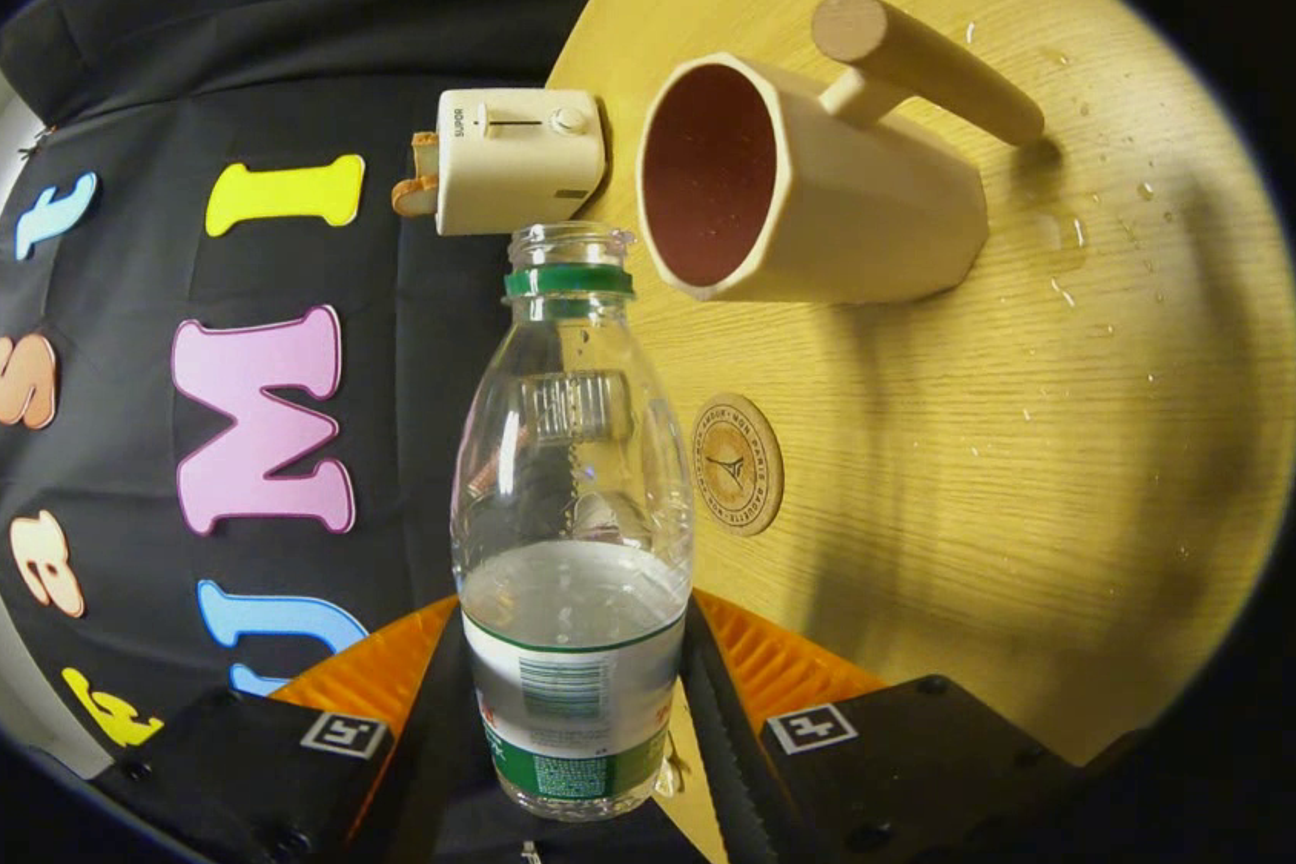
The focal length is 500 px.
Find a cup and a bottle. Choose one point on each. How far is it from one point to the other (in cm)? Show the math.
Cup: at (811, 203), depth ≈ 9.6 cm
Bottle: at (573, 487), depth ≈ 10.4 cm
Difference across the image ≈ 8.8 cm
Depth difference = 10.4 - 9.6 = 0.8 cm
Straight-line distance = √(difference across the image² + depth difference²) = √(8.8² + 0.8²) = 8.8 cm
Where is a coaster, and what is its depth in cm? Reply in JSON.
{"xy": [736, 453], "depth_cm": 29.9}
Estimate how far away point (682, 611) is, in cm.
11.2
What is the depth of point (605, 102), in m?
0.444
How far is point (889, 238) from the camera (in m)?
0.111
